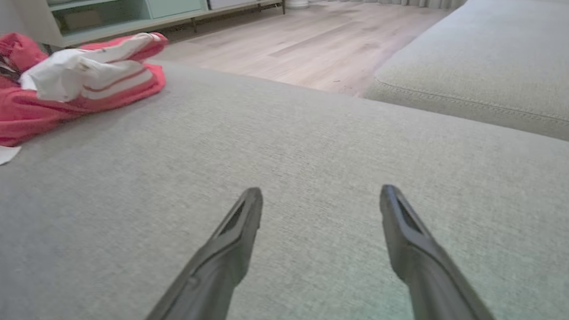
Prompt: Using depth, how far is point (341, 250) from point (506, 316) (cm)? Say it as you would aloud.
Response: eight centimetres

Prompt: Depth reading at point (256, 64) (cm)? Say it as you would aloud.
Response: one hundred sixty-eight centimetres

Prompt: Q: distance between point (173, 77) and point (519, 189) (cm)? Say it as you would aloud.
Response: forty centimetres

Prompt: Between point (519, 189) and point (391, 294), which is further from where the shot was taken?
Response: point (519, 189)

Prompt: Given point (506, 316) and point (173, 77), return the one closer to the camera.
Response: point (506, 316)

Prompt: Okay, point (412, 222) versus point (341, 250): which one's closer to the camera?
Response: point (412, 222)

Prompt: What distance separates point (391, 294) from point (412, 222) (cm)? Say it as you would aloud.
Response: six centimetres

